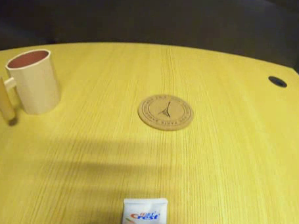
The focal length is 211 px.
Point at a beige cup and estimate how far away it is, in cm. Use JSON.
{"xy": [34, 80], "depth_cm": 30.2}
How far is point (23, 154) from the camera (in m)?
0.28
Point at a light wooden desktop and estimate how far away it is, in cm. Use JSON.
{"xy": [244, 177], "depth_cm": 26.7}
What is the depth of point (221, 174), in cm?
27.2
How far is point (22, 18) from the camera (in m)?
0.44
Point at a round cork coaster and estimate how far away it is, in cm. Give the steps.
Pixel: (165, 112)
Edge pixels: (137, 112), (193, 112)
Size in the image = 193 - 137 = 56 px
Physical size ~ 9.9 cm
Depth = focal length * physical size / size in the image = 211 * 9.9 / 56 = 37.3 cm
